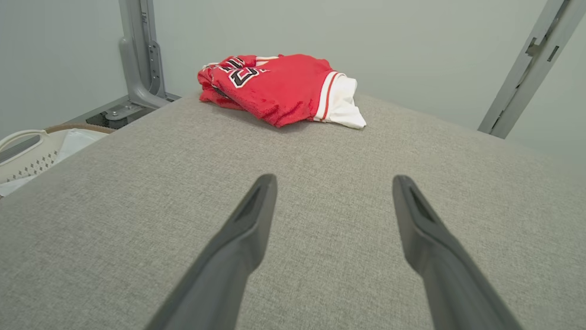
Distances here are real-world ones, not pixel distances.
How far would I have to move to get from the point at (80, 271) to the point at (110, 275) in a straight line?

2 centimeters

Work out how far the point at (96, 121) is from the camera's viewpoint.

86 centimeters

I'm checking: the point at (283, 244) further than 35 centimeters from the camera? True or false?

False

Give me the depth of the point at (241, 45).

84 centimeters

Next, the distance between the point at (380, 124) and the point at (283, 244).

24 centimeters

